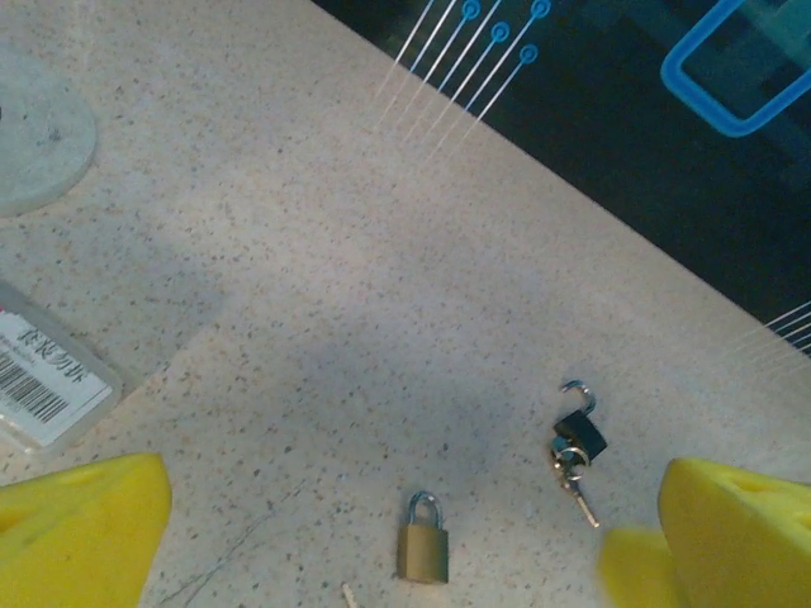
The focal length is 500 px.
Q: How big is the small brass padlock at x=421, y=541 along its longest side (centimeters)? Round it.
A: 4 cm
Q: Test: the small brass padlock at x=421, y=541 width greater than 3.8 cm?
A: No
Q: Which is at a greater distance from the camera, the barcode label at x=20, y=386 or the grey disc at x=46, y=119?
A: The grey disc
